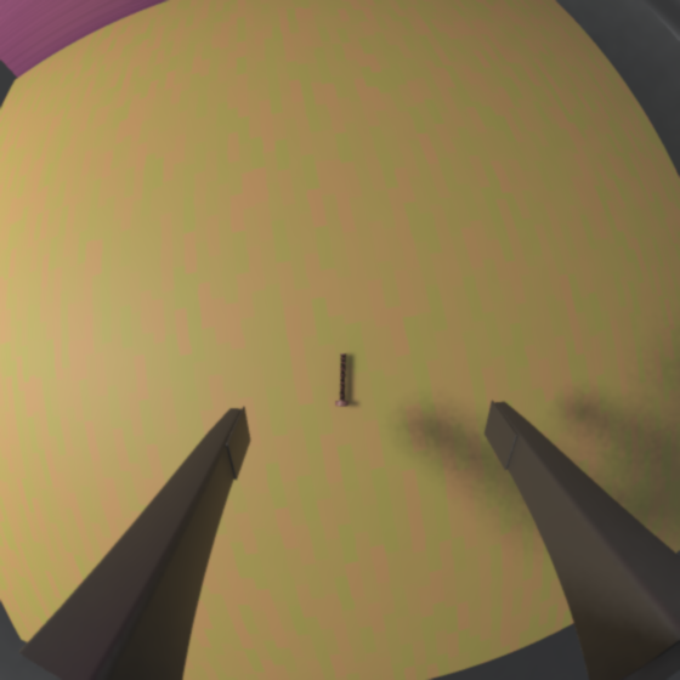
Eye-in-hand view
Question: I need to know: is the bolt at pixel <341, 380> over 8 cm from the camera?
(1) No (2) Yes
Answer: (2)

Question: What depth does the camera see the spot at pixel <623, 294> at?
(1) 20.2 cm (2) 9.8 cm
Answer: (1)

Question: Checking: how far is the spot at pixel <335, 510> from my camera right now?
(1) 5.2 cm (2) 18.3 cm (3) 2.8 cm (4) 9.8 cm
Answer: (2)

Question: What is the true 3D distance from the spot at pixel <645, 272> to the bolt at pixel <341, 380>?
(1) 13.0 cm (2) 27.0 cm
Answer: (2)

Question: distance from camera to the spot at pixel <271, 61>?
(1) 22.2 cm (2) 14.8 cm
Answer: (1)

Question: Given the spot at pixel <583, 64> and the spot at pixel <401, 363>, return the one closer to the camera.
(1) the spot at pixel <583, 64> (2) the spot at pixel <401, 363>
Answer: (2)

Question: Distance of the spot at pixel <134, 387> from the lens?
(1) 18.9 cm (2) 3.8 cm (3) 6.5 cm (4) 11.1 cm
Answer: (1)

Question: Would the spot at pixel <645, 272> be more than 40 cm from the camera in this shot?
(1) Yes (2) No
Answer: (2)

